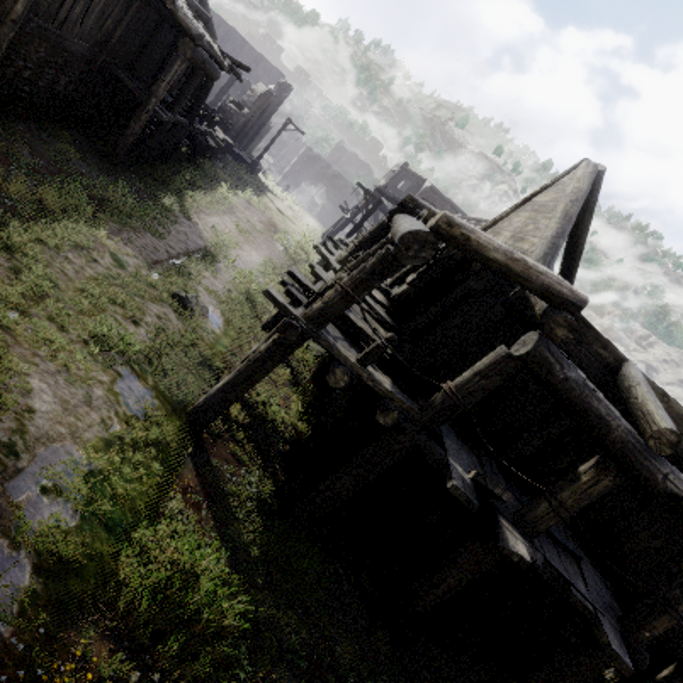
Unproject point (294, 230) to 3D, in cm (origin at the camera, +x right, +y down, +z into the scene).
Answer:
(-289, -665, 3178)

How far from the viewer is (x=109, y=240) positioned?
39.2 ft

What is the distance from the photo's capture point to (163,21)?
18.0 m

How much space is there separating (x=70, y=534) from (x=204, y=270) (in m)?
10.7

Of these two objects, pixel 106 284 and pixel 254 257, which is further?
pixel 254 257

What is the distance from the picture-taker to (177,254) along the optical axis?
14.7 meters

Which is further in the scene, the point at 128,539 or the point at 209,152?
the point at 209,152

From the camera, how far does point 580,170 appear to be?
13.8 meters

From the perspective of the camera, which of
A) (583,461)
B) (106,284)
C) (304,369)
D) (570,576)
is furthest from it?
(304,369)

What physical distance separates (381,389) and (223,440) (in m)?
3.20

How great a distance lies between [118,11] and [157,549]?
15780 mm

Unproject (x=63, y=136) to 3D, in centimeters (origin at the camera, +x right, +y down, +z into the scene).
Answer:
(-823, -608, 1483)

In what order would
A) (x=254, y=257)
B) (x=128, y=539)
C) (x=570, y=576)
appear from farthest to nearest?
(x=254, y=257)
(x=570, y=576)
(x=128, y=539)

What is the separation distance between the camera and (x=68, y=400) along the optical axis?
22.9ft

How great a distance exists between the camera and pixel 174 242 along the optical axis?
15174 millimetres

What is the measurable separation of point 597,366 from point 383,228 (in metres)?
6.37

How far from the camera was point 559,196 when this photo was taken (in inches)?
535

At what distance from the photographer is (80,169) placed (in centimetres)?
1444

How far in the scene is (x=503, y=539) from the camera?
27.3 feet

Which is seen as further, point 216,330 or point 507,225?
point 507,225

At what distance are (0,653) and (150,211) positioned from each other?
44.3 ft

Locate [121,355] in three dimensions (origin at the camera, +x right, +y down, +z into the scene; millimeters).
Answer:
(-3710, 233, 8730)

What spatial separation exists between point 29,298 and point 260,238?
16.1 meters
